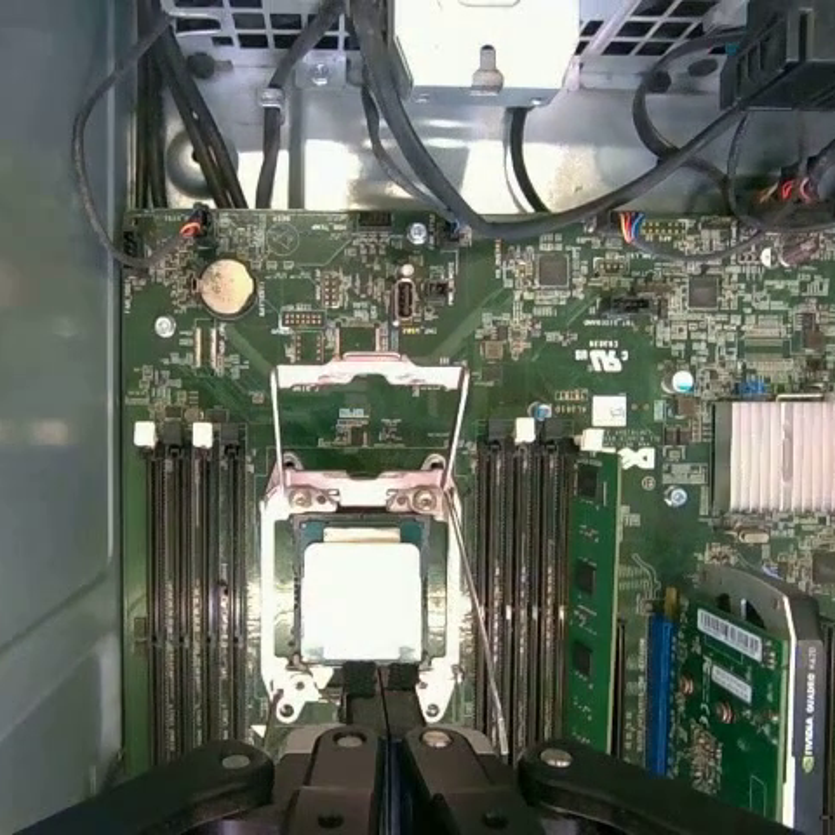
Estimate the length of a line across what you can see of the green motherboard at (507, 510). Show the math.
Real span ≈ 18.7 cm
Endpoints: (497, 737), (520, 243)
Span in pixels = sqrt((520 - 497)^2 + (737 - 243)^2) = 495 px
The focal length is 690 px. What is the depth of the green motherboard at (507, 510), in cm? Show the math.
Depth = focal length * real span / span in pixels = 690 * 18.7 / 495 = 26.1 cm
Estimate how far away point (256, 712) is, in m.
0.263
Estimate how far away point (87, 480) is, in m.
0.232
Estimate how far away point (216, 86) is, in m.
0.273
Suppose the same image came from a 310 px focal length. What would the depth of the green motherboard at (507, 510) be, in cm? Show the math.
Depth = focal length * real span / span in pixels = 310 * 18.7 / 495 = 11.7 cm
